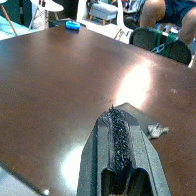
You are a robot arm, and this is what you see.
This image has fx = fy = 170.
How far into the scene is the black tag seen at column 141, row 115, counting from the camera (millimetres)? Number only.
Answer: 388
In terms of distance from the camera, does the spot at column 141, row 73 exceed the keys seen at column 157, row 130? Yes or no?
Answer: yes
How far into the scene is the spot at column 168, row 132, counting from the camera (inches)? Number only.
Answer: 14.3
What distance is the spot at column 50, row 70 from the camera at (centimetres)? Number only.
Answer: 46.6
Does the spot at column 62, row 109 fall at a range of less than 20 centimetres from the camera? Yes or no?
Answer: no
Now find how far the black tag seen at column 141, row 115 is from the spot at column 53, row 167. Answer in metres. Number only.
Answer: 0.225
